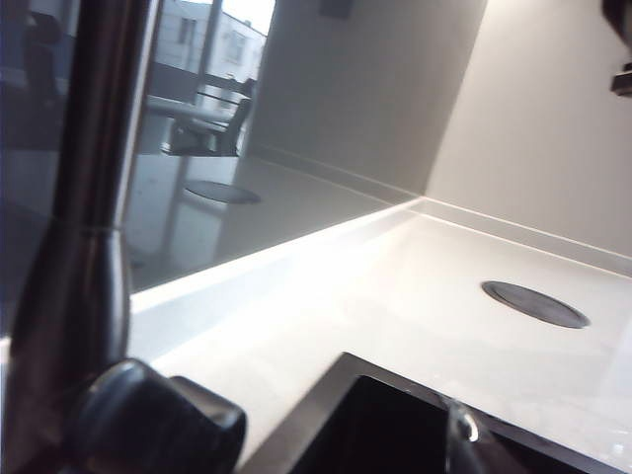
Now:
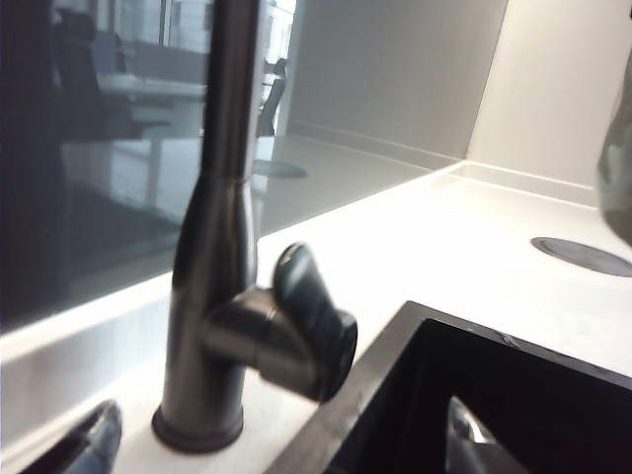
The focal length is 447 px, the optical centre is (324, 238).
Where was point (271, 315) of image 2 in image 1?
hidden
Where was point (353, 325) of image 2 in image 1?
[237, 423]
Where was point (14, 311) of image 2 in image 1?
out of view
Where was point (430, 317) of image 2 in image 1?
[365, 374]
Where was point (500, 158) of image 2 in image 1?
[457, 196]
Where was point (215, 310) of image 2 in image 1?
[58, 394]
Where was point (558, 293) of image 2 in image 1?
[504, 346]
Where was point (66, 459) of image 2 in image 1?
on the gripper
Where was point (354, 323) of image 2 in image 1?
[239, 419]
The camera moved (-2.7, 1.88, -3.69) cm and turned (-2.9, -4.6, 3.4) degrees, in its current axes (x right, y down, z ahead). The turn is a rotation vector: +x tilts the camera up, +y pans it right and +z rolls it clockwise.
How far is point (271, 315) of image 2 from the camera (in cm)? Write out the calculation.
In image 1: hidden, so can't triangulate
Depth ≈ 20.3 cm
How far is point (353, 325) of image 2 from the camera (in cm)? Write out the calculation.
In image 1: (237, 423)
Lens distortion: small
Corrected for the turn = (237, 423) rotated by (2.9, 4.6, -3.4) degrees = (285, 399)
Shift in y = 399 - 325 = 74 px
Pixels from centre = 399 - 238 = 161 px
Depth = (focal length · move down - pixels from centre · move ahead) / shift = (447 · 1.88 - 161 · (-3.69)) / 74 = (840.36 - (-594.09)) / 74 = 1434.45 / 74 = 19.4 cm
